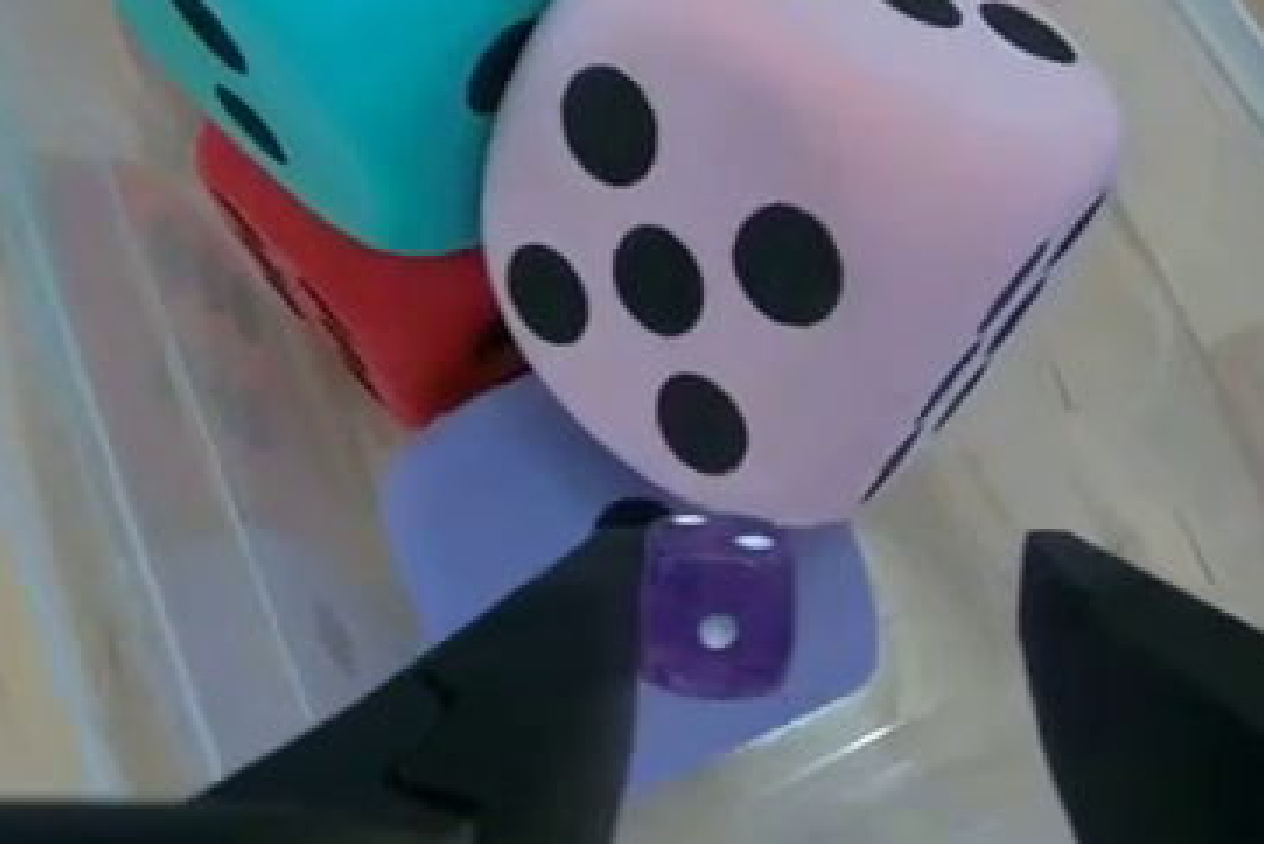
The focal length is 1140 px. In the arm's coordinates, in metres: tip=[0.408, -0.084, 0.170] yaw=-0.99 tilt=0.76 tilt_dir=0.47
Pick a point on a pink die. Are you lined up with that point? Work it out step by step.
Pink die: pixel (807, 134)
Going straight down, the gripper lands at: (732, 697)
Gap right in the image ≈ 0.001 m
Gap up in the image ≈ 0.062 m
Image right, in the arm's axes = (cos(yaw), sin(yaw)) = (cos(-0.99), sin(-0.99)) = (0.549, -0.836)
Image up, in the arm's axes = (-sin(yaw), cos(yaw)) = (0.836, 0.549)
Move = gap right × image right + gap up × image up = 0.001 × (0.549, -0.836) + 0.062 × (0.836, 0.549) = (0.052, 0.033) m
Goal = tip + move = (0.408, -0.084) + (0.052, 0.033) = (0.460, -0.051) m
Length of the move = √(0.052² + 0.033²) = 0.062 m
Lined up (within 0.02 m)? 0.062 ≥ 0.02, so no
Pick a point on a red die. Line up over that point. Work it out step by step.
Red die: pixel (400, 309)
Going straight down, the gripper lands at: (732, 697)
Gap right in the image ≈ -0.065 m
Gap up in the image ≈ 0.072 m
Image right, in the arm's axes = (cos(yaw), sin(yaw)) = (cos(-0.99), sin(-0.99)) = (0.549, -0.836)
Image up, in the arm's axes = (-sin(yaw), cos(yaw)) = (0.836, 0.549)
Move = gap right × image right + gap up × image up = -0.065 × (0.549, -0.836) + 0.072 × (0.836, 0.549) = (0.025, 0.094) m
Goal = tip + move = (0.408, -0.084) + (0.025, 0.094) = (0.433, 0.010) m
Length of the move = √(0.025² + 0.094²) = 0.097 m
Already lined up (within 0.02 m)? 0.097 ≥ 0.02, so no
